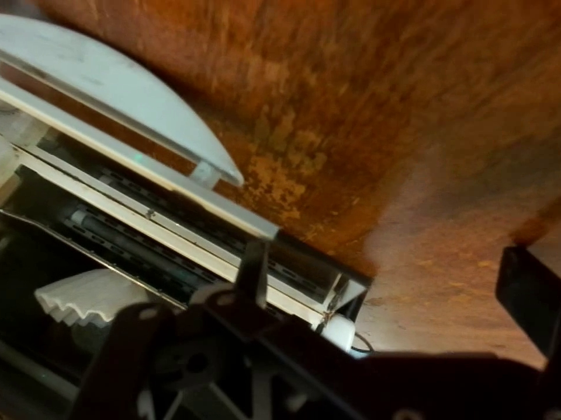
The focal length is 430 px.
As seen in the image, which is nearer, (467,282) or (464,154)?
(464,154)

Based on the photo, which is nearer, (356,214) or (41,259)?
(356,214)

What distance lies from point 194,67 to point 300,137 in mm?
45

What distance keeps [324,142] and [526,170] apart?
0.067 metres

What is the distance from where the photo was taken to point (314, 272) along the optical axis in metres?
0.309

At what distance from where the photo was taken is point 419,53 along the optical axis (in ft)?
0.319

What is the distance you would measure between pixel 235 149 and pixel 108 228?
0.283m

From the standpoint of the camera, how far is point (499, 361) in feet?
0.305

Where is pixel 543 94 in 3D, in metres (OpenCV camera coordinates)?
(0.056, -0.025, 0.089)

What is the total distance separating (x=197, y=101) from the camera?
0.178m

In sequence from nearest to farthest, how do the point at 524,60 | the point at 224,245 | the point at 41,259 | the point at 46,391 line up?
the point at 524,60
the point at 224,245
the point at 46,391
the point at 41,259

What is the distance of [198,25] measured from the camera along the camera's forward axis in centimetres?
13.2

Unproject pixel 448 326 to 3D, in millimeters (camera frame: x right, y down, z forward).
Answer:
(115, 80, 288)

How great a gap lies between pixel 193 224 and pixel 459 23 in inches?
10.74

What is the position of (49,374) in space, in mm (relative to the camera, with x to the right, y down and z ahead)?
(-206, 147, 392)

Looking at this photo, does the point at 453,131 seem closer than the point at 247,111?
Yes

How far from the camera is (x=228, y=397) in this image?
4.35 inches

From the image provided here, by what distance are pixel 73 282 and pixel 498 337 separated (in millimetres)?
318

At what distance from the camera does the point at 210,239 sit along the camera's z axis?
1.074 ft

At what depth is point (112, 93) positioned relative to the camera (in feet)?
0.531

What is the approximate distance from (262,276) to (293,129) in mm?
56

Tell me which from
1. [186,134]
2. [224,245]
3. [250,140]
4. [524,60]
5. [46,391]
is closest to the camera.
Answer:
[524,60]

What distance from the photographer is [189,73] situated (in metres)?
0.161
